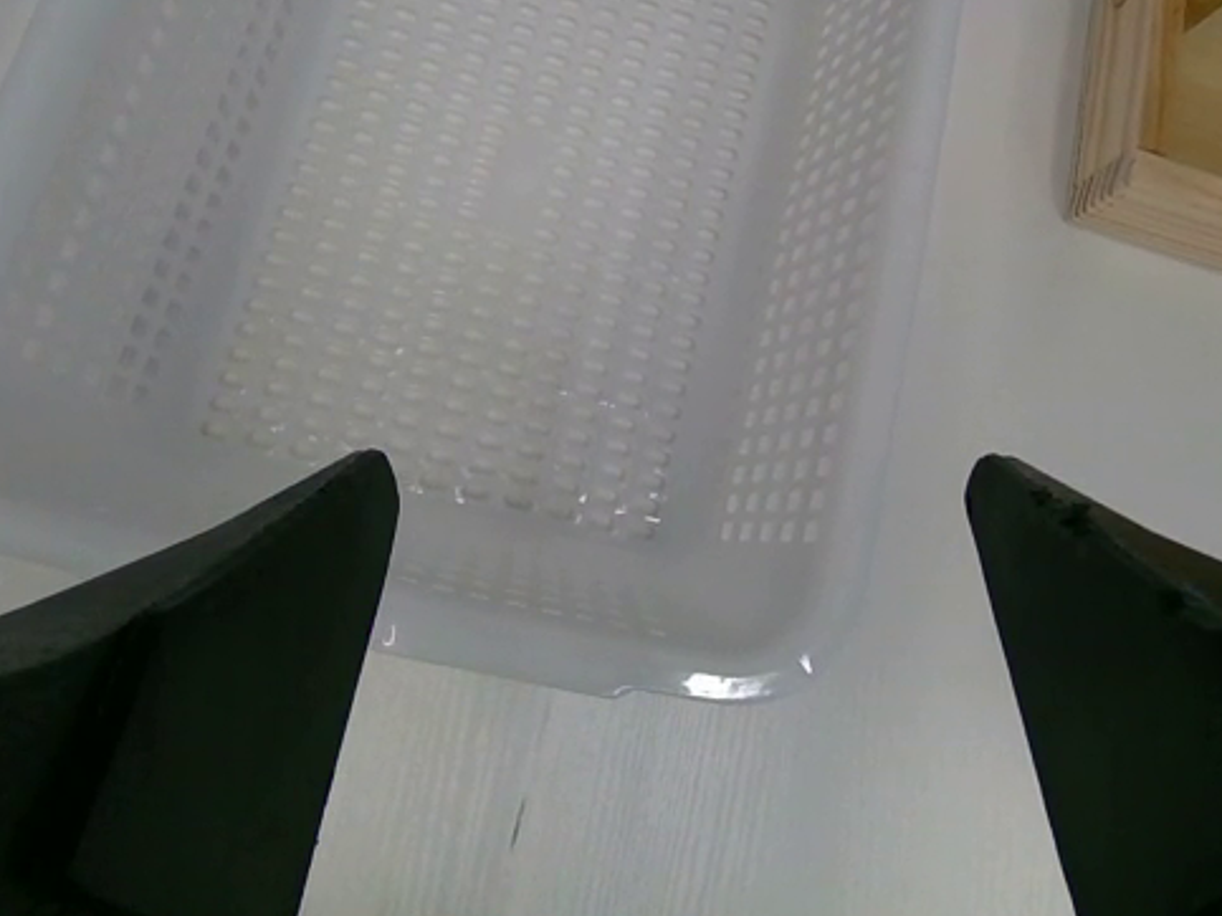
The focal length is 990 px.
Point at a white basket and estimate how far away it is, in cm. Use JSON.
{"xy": [471, 107], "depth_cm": 40.1}
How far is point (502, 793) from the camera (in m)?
0.35
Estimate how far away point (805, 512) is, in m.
0.30
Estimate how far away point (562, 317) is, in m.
0.39
